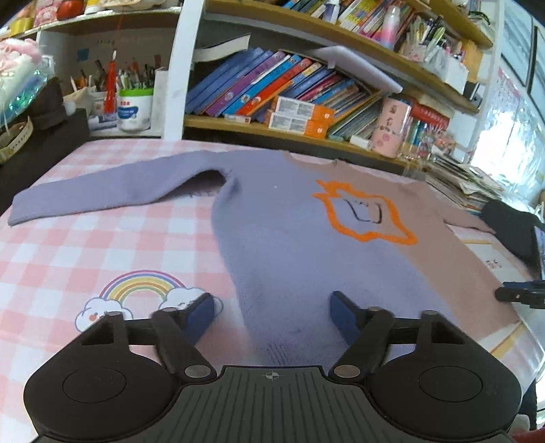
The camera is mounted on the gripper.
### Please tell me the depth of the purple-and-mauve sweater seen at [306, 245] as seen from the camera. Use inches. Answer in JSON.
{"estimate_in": 9.1}

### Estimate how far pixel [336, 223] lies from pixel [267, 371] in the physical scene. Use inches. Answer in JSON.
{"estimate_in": 9.5}

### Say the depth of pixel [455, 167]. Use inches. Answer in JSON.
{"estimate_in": 22.4}

